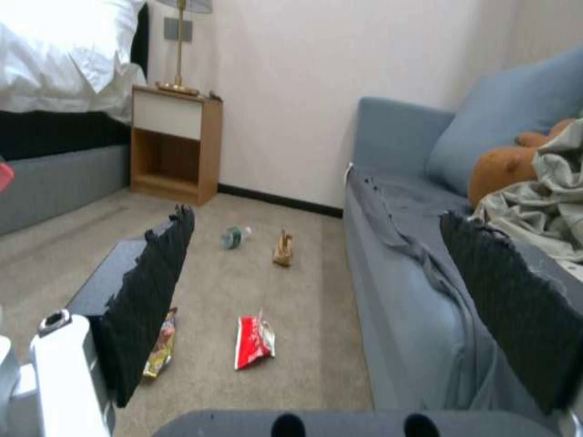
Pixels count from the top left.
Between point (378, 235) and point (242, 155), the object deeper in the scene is point (242, 155).
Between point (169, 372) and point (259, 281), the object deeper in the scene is point (259, 281).
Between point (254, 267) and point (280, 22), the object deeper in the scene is point (280, 22).
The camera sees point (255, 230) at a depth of 59 inches.
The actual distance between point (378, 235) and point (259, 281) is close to 20 inches.
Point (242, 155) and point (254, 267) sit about 35 inches from each other.
